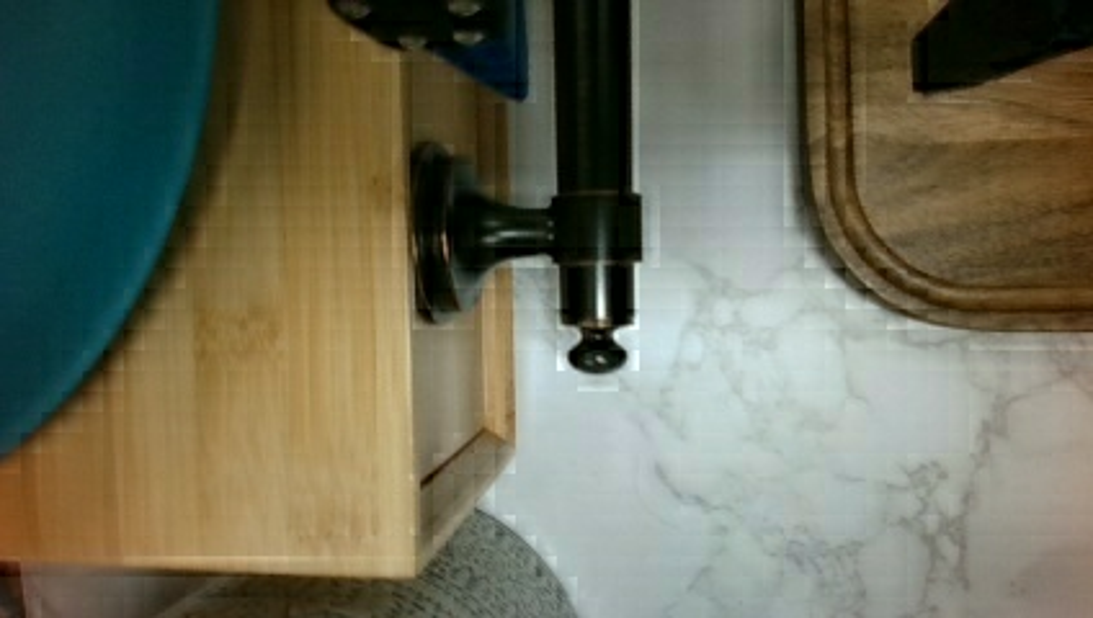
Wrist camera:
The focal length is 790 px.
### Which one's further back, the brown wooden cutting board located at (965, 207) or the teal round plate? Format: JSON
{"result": "brown wooden cutting board"}

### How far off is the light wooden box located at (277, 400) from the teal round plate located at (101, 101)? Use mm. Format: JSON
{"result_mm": 78}

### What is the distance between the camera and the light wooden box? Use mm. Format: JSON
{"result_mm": 188}

